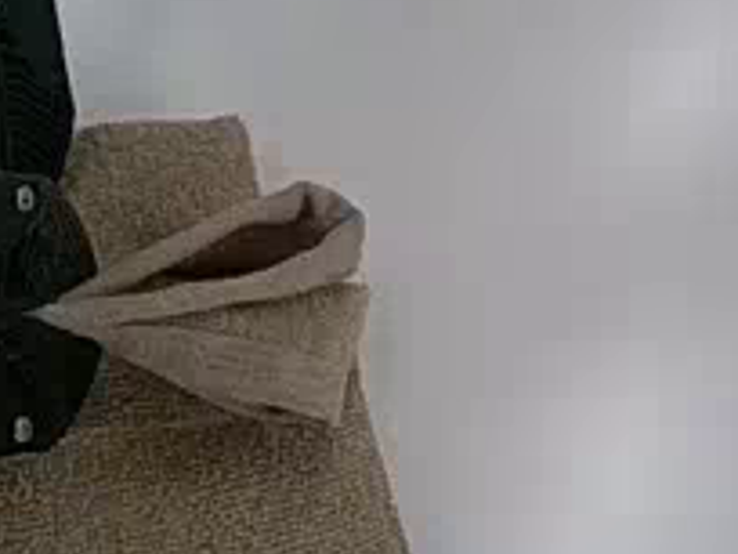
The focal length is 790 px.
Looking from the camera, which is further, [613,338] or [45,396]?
[613,338]

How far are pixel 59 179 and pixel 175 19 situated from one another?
0.112 meters

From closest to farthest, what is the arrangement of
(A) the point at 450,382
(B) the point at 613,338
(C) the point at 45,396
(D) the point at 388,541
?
(C) the point at 45,396
(D) the point at 388,541
(A) the point at 450,382
(B) the point at 613,338

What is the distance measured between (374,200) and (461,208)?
0.145 ft

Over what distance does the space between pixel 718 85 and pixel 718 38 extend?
0.152ft

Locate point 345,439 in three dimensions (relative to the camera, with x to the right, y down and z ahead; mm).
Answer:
(-8, 55, 264)

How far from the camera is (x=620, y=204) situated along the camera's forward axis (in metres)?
0.406

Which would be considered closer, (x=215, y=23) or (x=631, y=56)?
(x=215, y=23)

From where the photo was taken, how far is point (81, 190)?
0.256 metres

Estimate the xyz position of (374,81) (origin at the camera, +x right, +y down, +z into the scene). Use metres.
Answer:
(0.002, -0.088, 0.360)

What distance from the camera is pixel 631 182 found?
0.417 m

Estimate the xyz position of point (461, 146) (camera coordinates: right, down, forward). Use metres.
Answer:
(0.043, -0.060, 0.368)

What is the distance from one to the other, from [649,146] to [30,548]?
1.205 ft

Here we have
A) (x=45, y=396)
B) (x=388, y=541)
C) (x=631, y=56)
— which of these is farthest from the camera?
(x=631, y=56)

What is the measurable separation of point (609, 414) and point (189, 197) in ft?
0.658

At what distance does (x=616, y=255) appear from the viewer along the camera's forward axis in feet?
1.269

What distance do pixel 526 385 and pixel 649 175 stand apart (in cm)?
16.6

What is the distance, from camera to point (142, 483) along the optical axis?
231mm

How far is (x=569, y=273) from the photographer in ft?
1.201

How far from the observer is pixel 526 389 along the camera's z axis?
0.325 metres

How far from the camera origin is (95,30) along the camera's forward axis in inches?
11.89

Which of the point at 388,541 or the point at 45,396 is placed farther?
the point at 388,541

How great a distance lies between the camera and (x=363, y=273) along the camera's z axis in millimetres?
312
